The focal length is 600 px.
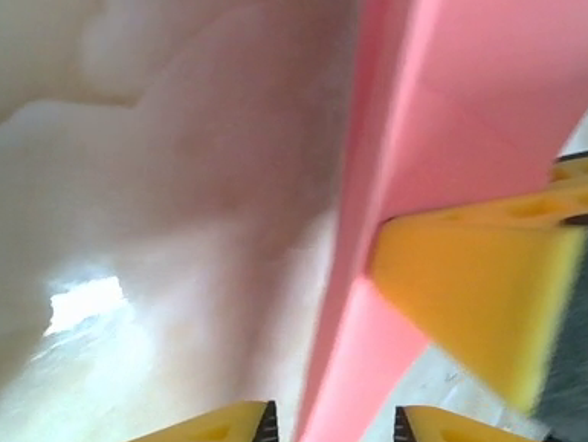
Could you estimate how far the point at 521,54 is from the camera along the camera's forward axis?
0.383 ft

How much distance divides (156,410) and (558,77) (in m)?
0.106

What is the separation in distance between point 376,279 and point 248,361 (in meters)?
0.039

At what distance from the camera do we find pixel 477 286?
10.4 centimetres

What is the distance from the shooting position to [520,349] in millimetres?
99

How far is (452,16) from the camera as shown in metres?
0.113

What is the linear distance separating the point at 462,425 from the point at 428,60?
0.068m

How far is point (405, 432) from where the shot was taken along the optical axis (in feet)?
0.276

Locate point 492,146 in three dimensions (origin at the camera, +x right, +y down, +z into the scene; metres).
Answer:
(0.041, -0.015, 0.120)

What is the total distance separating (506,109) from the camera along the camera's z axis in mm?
119

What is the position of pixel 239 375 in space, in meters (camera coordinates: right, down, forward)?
(-0.012, 0.035, 0.139)

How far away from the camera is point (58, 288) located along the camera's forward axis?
3.91 inches

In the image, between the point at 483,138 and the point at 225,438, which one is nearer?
the point at 225,438

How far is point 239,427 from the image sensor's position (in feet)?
0.267

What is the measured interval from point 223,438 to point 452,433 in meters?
0.030

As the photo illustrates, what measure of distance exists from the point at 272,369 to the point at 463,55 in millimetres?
85

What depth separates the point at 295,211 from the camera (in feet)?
0.460

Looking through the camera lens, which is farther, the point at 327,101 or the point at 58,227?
the point at 327,101

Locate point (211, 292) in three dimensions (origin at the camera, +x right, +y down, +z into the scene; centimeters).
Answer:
(-1.7, 1.5, 12.6)

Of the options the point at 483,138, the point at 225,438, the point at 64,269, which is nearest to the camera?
the point at 225,438

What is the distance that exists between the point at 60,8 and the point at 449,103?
71 mm

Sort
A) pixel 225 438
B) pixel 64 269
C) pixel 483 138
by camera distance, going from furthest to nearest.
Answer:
1. pixel 483 138
2. pixel 64 269
3. pixel 225 438

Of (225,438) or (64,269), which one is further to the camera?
(64,269)
